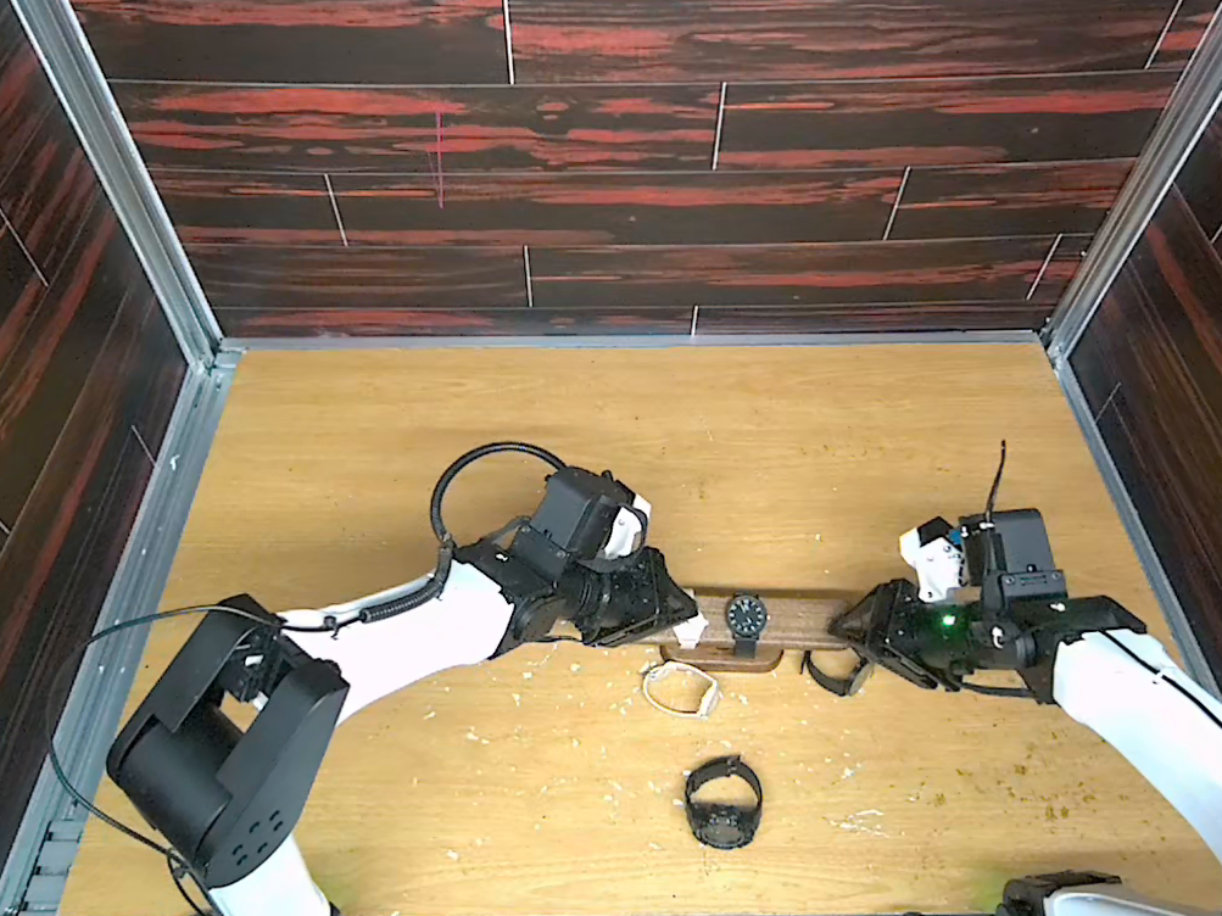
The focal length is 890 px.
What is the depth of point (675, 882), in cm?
80.5
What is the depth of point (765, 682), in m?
0.92
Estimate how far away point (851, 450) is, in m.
1.11
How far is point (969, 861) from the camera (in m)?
0.81
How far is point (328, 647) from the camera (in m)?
0.50
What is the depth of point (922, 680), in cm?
78.8
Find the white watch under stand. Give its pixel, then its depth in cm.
(710, 702), 88.0 cm
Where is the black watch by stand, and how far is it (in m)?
(808, 663), 0.924 m
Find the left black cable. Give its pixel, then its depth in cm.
(470, 448), 86.5 cm
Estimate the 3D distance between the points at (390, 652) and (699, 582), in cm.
53.0
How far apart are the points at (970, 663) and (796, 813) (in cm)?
23.1
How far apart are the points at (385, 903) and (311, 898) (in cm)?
19.6
